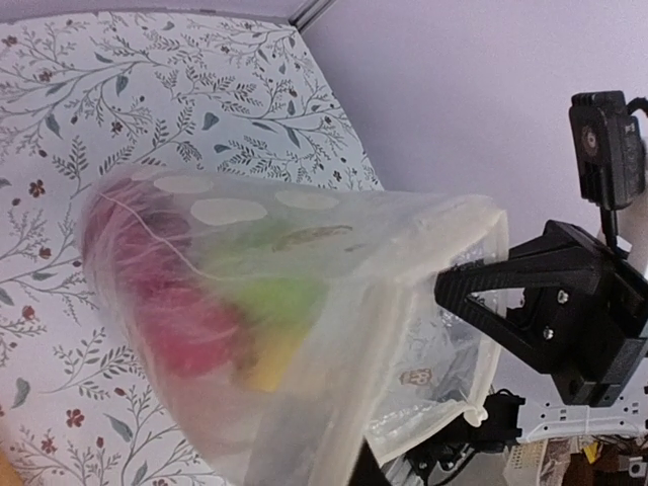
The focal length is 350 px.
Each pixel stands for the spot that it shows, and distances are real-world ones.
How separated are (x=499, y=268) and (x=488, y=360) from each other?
0.215 ft

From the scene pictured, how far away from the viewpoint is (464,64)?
479mm

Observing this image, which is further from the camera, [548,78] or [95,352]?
[548,78]

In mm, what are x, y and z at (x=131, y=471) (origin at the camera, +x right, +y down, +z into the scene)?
(-162, 198, 217)

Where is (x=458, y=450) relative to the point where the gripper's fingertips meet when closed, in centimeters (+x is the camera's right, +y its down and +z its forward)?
(24.5, 32.6, 41.1)

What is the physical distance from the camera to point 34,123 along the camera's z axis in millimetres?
243

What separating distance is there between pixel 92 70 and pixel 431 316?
40.5 cm

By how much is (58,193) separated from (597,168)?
38.7 centimetres

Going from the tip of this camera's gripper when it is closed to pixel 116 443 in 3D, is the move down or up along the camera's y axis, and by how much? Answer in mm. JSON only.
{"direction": "down", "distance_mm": 121}

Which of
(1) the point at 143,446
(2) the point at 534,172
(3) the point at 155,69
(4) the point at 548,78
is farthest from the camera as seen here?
(2) the point at 534,172

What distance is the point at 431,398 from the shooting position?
180 mm

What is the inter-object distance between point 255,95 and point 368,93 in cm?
24.1

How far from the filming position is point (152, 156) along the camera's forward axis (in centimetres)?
32.4

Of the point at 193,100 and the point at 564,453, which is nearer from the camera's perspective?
the point at 193,100

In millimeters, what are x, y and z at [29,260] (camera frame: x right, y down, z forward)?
(-244, 19, 218)

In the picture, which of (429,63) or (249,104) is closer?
(249,104)

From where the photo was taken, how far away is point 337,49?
23.61 inches

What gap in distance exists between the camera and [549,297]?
146mm

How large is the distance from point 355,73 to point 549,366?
59.2 centimetres

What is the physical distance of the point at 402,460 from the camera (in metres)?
0.422

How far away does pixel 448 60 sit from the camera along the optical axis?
1.613 feet

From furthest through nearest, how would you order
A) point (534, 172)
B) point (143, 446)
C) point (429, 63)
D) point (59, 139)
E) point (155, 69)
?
point (429, 63)
point (534, 172)
point (155, 69)
point (59, 139)
point (143, 446)

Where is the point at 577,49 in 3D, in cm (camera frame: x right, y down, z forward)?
(38.2, -28.2, 36.1)

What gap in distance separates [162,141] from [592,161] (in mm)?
373

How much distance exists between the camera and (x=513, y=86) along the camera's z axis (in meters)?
0.446

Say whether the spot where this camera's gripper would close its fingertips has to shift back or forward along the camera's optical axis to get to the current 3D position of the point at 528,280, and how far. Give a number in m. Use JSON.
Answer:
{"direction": "forward", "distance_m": 0.046}

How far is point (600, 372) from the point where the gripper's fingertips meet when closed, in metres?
0.130
